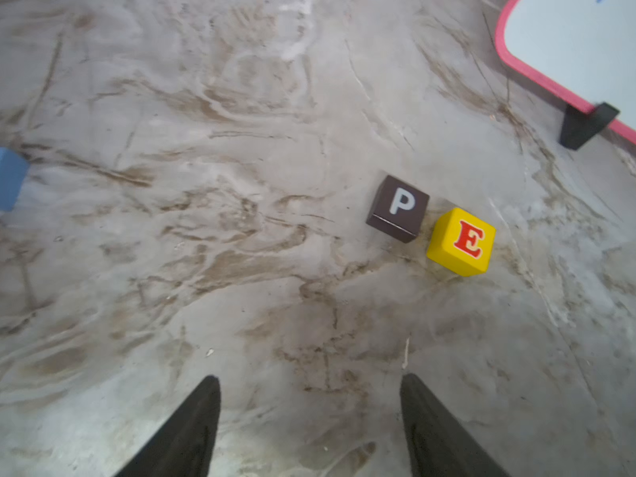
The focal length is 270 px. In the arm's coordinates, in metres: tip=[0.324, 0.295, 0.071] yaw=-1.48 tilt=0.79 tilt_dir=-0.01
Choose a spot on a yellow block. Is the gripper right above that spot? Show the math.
Yellow block: pixel (464, 235)
Going straight down, the gripper lands at: (302, 369)
Error right in the image ≈ 0.094 m
Error up in the image ≈ 0.069 m
Image right, in the arm's axes = (cos(yaw), sin(yaw)) = (cos(-1.48), sin(-1.48)) = (0.091, -0.996)
Image up, in the arm's axes = (-sin(yaw), cos(yaw)) = (0.996, 0.091)
Move = error right × image right + error up × image up = 0.094 × (0.091, -0.996) + 0.069 × (0.996, 0.091) = (0.077, -0.087) m
New position = tip + move = (0.324, 0.295) + (0.077, -0.087) = (0.401, 0.208) m
Distance to move = √(0.077² + (-0.087)²) = 0.116 m
Lined up (within 0.02 m)? 0.116 ≥ 0.02, so no
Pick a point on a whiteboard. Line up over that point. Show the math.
Whiteboard: pixel (615, 52)
Going straight down, the gripper lands at: (302, 369)
Error right in the image ≈ 0.201 m
Error up in the image ≈ 0.183 m
Image right, in the arm's axes = (cos(yaw), sin(yaw)) = (cos(-1.48), sin(-1.48)) = (0.091, -0.996)
Image up, in the arm's axes = (-sin(yaw), cos(yaw)) = (0.996, 0.091)
Move = error right × image right + error up × image up = 0.201 × (0.091, -0.996) + 0.183 × (0.996, 0.091) = (0.201, -0.184) m
New position = tip + move = (0.324, 0.295) + (0.201, -0.184) = (0.525, 0.111) m
Distance to move = √(0.201² + (-0.184)²) = 0.273 m
Lined up already (within 0.02 m)? 0.273 ≥ 0.02, so no
